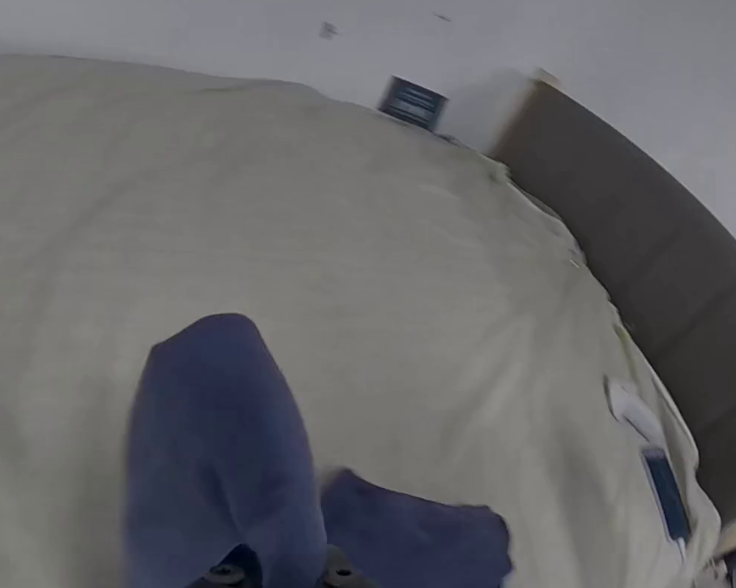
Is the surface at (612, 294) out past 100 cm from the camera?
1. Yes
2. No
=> 2
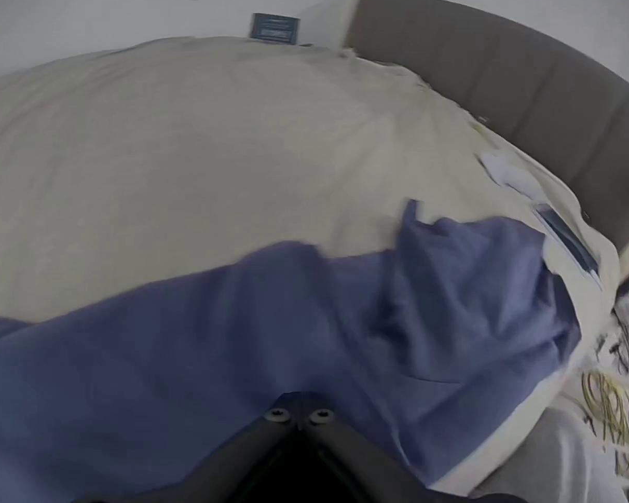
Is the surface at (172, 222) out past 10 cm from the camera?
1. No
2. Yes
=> 2
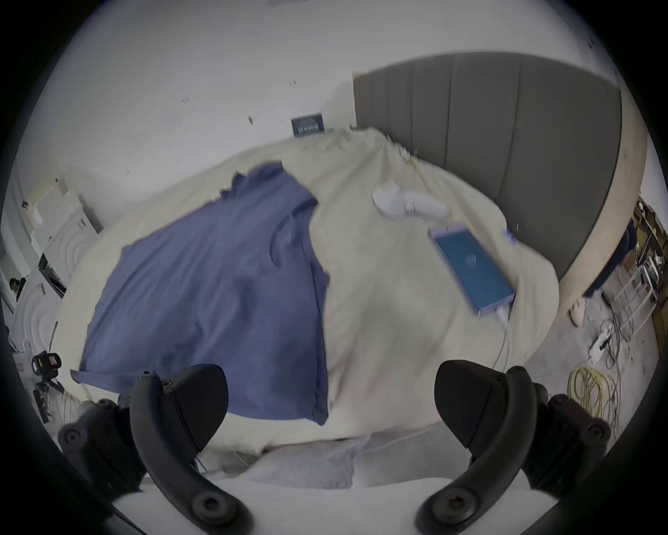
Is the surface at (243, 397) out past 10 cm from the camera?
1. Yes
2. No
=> 1
